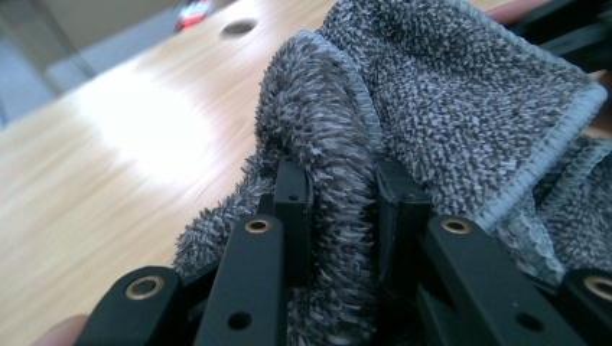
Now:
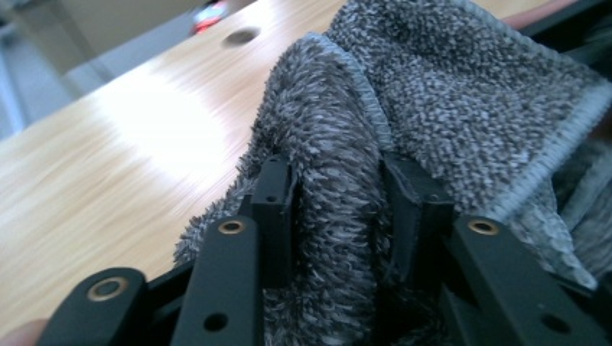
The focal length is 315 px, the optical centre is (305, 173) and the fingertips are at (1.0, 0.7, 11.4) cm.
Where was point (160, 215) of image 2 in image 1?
[161, 209]
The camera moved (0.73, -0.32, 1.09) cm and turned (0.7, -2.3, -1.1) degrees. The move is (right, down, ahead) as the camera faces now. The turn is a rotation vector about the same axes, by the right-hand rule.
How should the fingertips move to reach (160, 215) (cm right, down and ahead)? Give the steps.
Match in image 1: (161, 209)
Lens distortion: small
With the camera's turn undone = (161, 209) rotated by (-0.7, 2.3, 1.1) degrees = (175, 210)
Disparity in x = 175 - 160 = 15 px
Pixels from centre = 175 - 305 = -130 px
Depth = (focal length * move right - pixels from centre * move ahead) / disparity = (315 * 0.73 - (-130) * 1.09) / 15 = (229.95 - (-141.7)) / 15 = 371.65 / 15 = 24.8 cm
Right of the camera = (x - centre x) * depth / focal length = (160 - 305) * 24.8 / 315 = -11.4 cm
Down from the camera = (y - centre y) * depth / focal length = (215 - 173) * 24.8 / 315 = 3.3 cm
From the fingertips = (right, down, depth) - fingertips = (-11.4, 3.3, 24.8) - (1.0, 0.7, 11.4) = (-12.4, 2.6, 13.4) cm
Is that point where the fingertips would close? no
